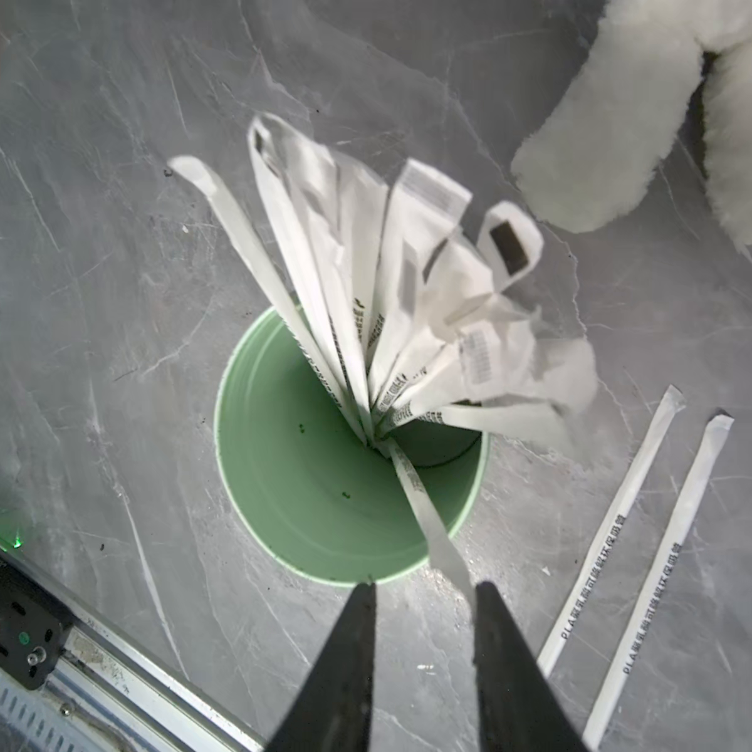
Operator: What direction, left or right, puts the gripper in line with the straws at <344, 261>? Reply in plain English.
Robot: My answer: left.
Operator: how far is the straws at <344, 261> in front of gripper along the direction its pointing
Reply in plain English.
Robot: About 3.7 cm.
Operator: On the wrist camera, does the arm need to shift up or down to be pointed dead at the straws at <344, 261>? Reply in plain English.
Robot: Should be up.
